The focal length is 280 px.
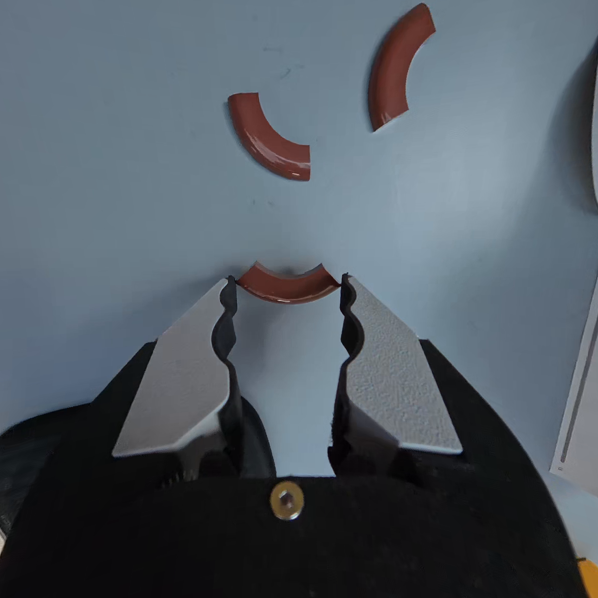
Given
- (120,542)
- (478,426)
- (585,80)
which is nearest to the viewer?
(120,542)

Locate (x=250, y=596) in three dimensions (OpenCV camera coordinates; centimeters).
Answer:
(-0.7, 4.2, 3.9)

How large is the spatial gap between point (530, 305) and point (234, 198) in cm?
20.3

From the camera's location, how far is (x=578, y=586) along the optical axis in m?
0.04

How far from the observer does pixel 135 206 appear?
154 millimetres

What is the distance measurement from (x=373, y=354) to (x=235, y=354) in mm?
117

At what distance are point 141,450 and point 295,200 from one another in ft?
0.46

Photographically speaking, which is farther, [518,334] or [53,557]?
[518,334]

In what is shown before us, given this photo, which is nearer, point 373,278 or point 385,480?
point 385,480

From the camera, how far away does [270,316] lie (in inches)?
7.01

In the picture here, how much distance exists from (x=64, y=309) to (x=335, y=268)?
0.16m

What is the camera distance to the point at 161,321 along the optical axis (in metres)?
0.17

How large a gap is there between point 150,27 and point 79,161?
0.239 feet

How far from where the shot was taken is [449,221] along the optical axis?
173mm

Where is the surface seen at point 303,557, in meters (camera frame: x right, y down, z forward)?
(0.001, 0.040, 0.043)

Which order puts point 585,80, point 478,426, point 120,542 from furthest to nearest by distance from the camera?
point 585,80 > point 478,426 > point 120,542

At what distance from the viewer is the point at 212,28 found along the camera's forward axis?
0.14 metres

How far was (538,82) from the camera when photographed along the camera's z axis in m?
0.16

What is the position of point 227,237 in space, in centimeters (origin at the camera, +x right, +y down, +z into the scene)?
(-4.2, -3.5, 16.3)

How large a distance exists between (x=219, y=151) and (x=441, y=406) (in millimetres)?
154

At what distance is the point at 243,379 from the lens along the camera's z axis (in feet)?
0.61

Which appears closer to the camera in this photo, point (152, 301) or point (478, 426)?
point (478, 426)

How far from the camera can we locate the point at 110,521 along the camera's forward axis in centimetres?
4.6
